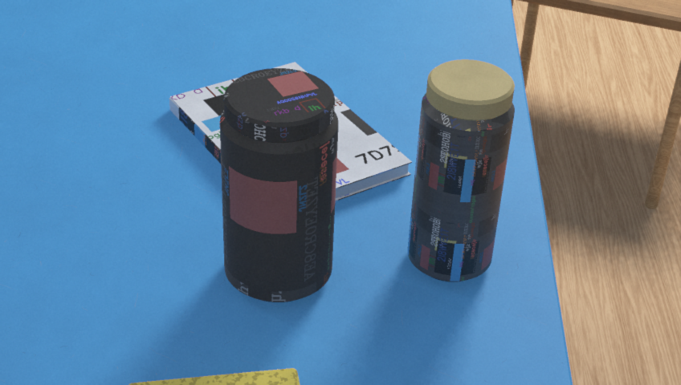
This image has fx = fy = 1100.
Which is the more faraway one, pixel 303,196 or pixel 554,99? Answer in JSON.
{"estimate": "pixel 554,99"}
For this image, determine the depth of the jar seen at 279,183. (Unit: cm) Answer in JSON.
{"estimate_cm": 69.1}
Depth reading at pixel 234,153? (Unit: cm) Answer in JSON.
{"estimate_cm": 69.0}
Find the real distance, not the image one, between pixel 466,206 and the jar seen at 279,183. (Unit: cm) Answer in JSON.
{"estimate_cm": 13.2}
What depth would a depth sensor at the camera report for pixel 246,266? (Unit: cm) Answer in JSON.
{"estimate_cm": 73.8}
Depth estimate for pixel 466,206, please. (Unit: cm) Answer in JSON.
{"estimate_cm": 73.5}
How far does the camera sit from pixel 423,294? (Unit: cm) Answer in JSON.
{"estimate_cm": 77.0}
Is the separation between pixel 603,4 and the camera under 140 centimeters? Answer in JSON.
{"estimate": false}
